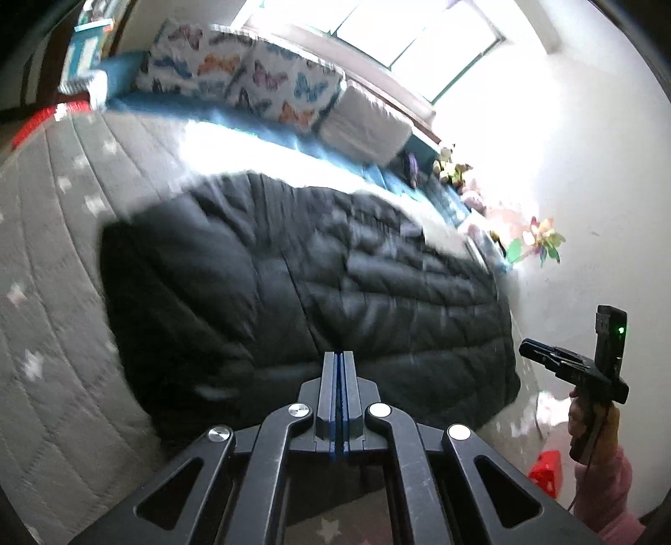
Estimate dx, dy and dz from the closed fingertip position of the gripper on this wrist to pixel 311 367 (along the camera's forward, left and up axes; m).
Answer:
(0.012, 0.014, -0.011)

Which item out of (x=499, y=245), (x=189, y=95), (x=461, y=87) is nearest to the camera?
(x=189, y=95)

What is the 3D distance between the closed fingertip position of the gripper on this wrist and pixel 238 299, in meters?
0.060

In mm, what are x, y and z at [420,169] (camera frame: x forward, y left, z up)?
(2412, -880, 1231)

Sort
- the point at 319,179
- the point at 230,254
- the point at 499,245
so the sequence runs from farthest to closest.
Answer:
the point at 499,245 > the point at 319,179 > the point at 230,254

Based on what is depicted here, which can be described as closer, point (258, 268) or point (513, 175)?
point (258, 268)

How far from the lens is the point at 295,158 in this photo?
0.554 meters

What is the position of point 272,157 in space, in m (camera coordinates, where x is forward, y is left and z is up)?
(0.501, 0.137, 0.282)

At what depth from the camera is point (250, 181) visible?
0.621 ft

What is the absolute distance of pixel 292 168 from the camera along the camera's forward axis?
1.688ft

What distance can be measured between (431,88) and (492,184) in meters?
1.813

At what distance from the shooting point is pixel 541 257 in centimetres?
145.5

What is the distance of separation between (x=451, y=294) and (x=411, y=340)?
12.9 cm

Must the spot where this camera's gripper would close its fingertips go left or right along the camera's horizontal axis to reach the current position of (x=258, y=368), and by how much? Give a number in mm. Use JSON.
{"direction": "left", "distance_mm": 40}

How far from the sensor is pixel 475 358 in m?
0.252

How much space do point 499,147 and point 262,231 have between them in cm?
287.7

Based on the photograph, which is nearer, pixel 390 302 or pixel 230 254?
pixel 230 254

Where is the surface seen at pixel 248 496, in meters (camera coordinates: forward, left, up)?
(0.041, 0.019, -0.047)

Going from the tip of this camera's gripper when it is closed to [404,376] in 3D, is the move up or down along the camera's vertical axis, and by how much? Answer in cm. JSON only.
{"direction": "down", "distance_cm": 3.6}

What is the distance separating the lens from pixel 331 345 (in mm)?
162

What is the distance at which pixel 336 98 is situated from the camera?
1.603 m

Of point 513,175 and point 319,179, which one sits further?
point 513,175

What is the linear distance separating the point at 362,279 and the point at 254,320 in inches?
4.13

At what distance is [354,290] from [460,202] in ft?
7.999

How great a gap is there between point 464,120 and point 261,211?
11.145 feet

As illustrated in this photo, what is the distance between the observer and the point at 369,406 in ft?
0.268

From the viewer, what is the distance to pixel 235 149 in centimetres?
43.7
